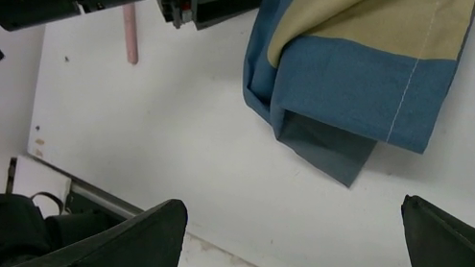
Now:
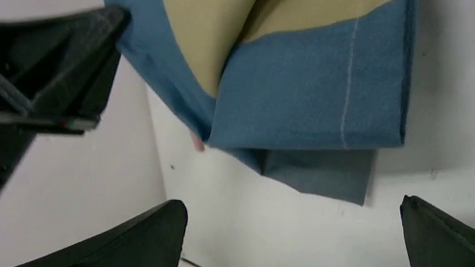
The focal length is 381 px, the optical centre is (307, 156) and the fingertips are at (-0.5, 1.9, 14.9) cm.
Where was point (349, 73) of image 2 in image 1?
[404, 93]
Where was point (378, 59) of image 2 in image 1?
[428, 92]
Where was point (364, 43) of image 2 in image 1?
[420, 78]
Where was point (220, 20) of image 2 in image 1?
[314, 12]
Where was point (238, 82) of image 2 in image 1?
[307, 64]
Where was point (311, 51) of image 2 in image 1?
[378, 66]
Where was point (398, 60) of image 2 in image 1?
[441, 99]
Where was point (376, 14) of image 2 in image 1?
[434, 63]
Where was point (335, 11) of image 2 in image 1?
[401, 46]
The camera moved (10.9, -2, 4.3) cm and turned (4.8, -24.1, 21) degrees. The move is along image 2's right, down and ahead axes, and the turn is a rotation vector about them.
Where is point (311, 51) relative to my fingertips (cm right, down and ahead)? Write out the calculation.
Same point in image 1: (378, 66)
Lens distortion: small
Corrected for the turn = (378, 66) rotated by (-4.8, 24.1, -21) degrees = (522, 33)
Parallax in x = 522 - 311 = 211 px
Pixels from centre = 522 - 307 = 215 px
Depth = (focal length * move right - pixels from centre * move ahead) / parallax = (381 * 10.9 - 215 * 4.3) / 211 = (4152.9 - 924.5) / 211 = 3228.4 / 211 = 15.3 cm
Right of the camera = (x - centre x) * depth / focal length = (311 - 307) * 15.3 / 381 = 0.2 cm
Down from the camera = (y - centre y) * depth / focal length = (51 - 156) * 15.3 / 381 = -4.2 cm
Offset = (right, down, depth) - fingertips = (0.2, -4.2, 15.3) - (-0.5, 1.9, 14.9) = (0.7, -6.1, 0.4) cm
Between the fingers? no
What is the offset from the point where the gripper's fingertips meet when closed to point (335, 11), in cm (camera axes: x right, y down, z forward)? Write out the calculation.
Same point in image 1: (401, 46)
Lens distortion: small
Corrected for the turn = (401, 46) rotated by (-4.8, 24.1, -21) degrees = (541, -1)
Parallax in x = 541 - 335 = 206 px
Pixels from centre = 541 - 307 = 234 px
Depth = (focal length * move right - pixels from centre * move ahead) / parallax = (381 * 10.9 - 234 * 4.3) / 206 = (4152.9 - 1006.2) / 206 = 3146.7 / 206 = 15.3 cm
Right of the camera = (x - centre x) * depth / focal length = (335 - 307) * 15.3 / 381 = 1.1 cm
Down from the camera = (y - centre y) * depth / focal length = (11 - 156) * 15.3 / 381 = -5.8 cm
Offset = (right, down, depth) - fingertips = (1.1, -5.8, 15.3) - (-0.5, 1.9, 14.9) = (1.6, -7.7, 0.4) cm
Between the fingers? no
